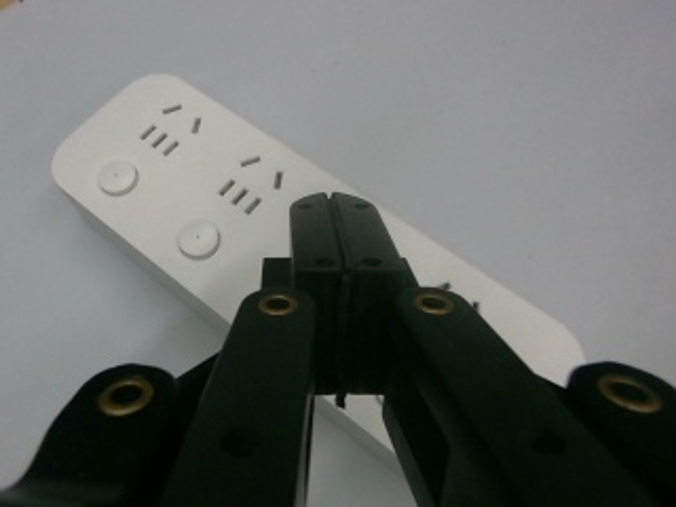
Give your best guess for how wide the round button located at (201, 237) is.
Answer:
1.4 cm
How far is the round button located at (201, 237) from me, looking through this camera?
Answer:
16.1 cm
